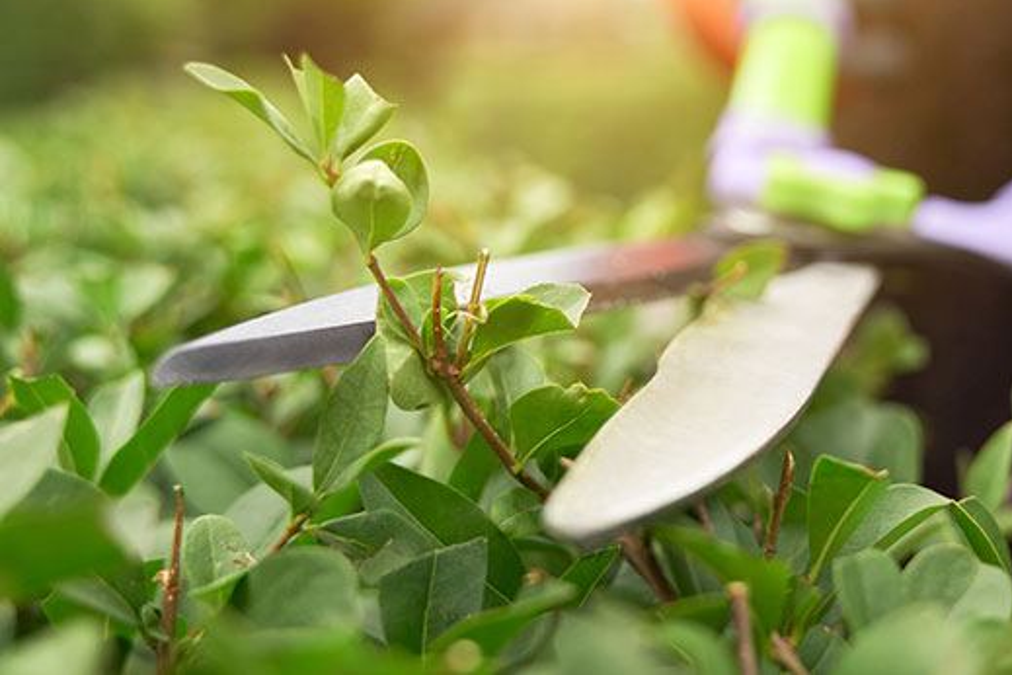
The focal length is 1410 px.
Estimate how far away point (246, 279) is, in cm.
48.5
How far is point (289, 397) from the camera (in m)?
0.426
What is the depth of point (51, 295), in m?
0.448
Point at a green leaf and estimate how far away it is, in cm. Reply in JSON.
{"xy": [445, 519], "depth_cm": 32.5}
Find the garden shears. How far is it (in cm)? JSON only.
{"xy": [825, 242], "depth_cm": 52.9}
